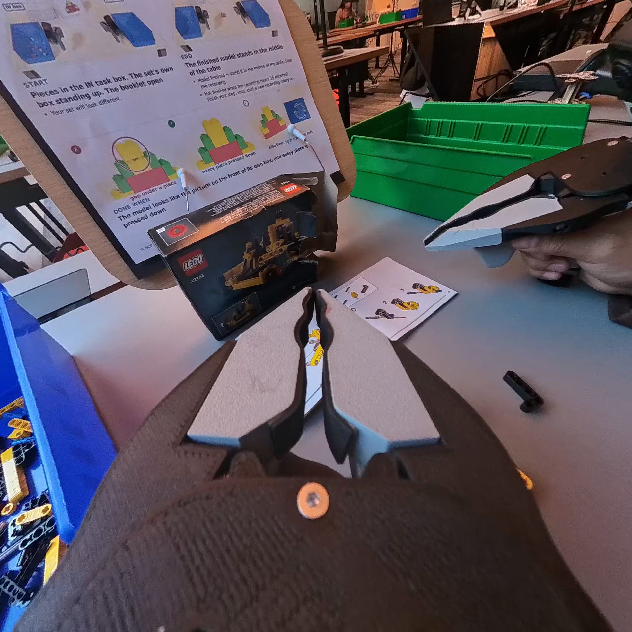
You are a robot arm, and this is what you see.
Q: Depth to point (518, 142), please. (Unit: mm) Digits only.
A: 429
Q: Range to point (554, 600) (mm)? Digits only.
A: 40
Q: Tell me by how much point (606, 473) is farther from the camera than point (325, 358). (Unit: mm) Digits only.
A: 81
Q: Tell me the distance between point (606, 473) and point (286, 251). (Unit: mm) Digits only.
A: 299
Q: Find the depth of point (595, 399). (Unit: mm) Digits only.
A: 205
Q: Which object has the greater depth, point (286, 251) or point (376, 156)?
A: point (376, 156)
Q: What's the spatial distance between point (518, 142) and point (554, 600) (mm)? Digits only.
A: 585
